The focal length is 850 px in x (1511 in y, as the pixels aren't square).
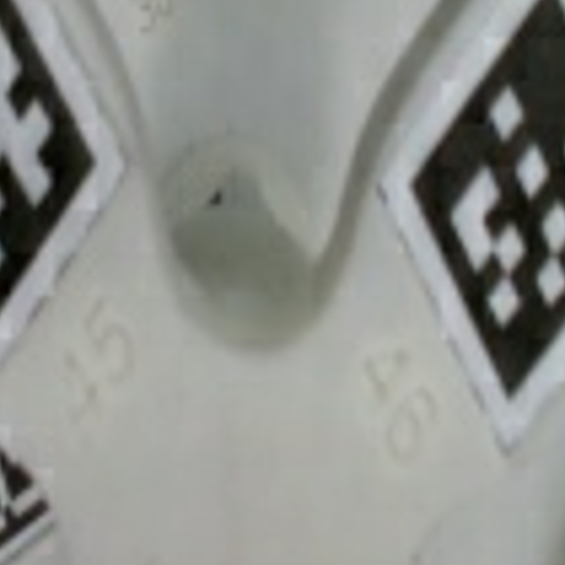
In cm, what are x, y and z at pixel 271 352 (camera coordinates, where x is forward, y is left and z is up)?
(10.1, 0.1, -0.5)

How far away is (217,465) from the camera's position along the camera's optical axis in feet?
0.335

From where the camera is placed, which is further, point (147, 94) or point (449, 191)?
point (147, 94)

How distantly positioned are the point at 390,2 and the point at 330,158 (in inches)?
0.97

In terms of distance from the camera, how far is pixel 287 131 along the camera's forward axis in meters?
0.204

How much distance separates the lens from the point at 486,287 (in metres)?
0.101

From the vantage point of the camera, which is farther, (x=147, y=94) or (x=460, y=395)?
(x=147, y=94)

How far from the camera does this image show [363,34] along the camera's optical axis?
0.664ft

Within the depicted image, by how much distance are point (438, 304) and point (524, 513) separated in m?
0.131

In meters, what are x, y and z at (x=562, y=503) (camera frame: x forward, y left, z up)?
(0.220, -0.071, -0.031)

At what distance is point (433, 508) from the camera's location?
0.343ft

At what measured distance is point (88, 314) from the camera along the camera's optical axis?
99 mm

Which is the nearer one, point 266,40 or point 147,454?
point 147,454

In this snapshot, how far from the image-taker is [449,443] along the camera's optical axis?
4.08 inches

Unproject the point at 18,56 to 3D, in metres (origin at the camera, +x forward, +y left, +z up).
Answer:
(0.095, 0.030, 0.014)

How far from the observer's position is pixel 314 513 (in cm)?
10.4

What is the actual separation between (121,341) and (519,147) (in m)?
0.048

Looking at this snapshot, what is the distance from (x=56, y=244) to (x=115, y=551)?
0.022 meters

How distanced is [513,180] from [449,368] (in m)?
0.014

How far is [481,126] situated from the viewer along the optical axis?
0.325 ft

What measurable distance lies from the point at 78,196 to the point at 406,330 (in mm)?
39
